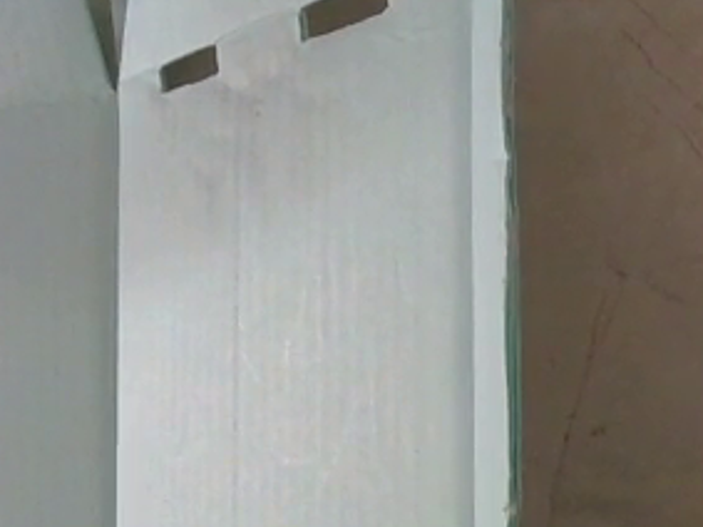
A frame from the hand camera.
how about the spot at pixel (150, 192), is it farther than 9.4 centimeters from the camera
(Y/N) Y
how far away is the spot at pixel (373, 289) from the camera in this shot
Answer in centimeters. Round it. approx. 16 centimeters
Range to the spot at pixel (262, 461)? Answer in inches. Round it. approx. 6 inches
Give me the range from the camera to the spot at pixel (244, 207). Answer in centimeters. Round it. approx. 17 centimeters
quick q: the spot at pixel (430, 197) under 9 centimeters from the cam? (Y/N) N
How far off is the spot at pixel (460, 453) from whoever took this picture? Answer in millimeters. approx. 145 millimeters
